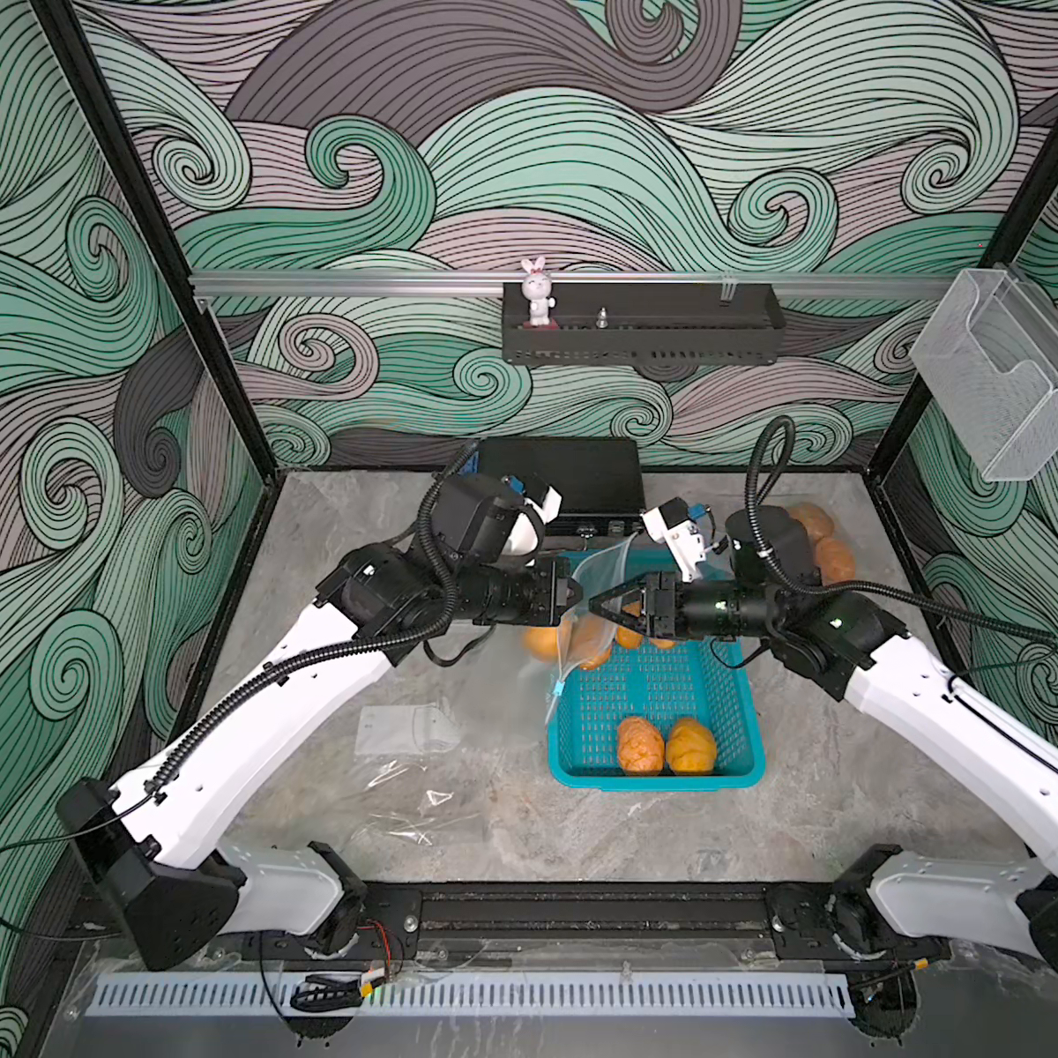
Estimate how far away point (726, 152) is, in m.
0.839
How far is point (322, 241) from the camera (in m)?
0.948
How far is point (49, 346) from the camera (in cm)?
72.7
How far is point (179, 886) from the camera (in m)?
0.388
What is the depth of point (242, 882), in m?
0.472
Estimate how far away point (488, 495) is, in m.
0.502
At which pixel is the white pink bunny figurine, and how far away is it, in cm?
(536, 285), 90.5 cm
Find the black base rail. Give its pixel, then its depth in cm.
(388, 912), 76.1 cm
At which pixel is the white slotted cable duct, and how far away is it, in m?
(314, 991), 0.732 m
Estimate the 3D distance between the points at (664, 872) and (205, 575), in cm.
83.5
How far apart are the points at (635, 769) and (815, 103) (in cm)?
87.6
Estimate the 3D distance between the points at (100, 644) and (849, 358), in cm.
120.4
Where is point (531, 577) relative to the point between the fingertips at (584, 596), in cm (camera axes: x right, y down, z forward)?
-5.5, -2.7, -8.8
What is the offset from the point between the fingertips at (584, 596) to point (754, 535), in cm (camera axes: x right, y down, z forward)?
13.7, -6.8, -13.8
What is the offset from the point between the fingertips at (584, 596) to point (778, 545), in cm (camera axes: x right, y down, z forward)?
15.7, -6.0, -13.8
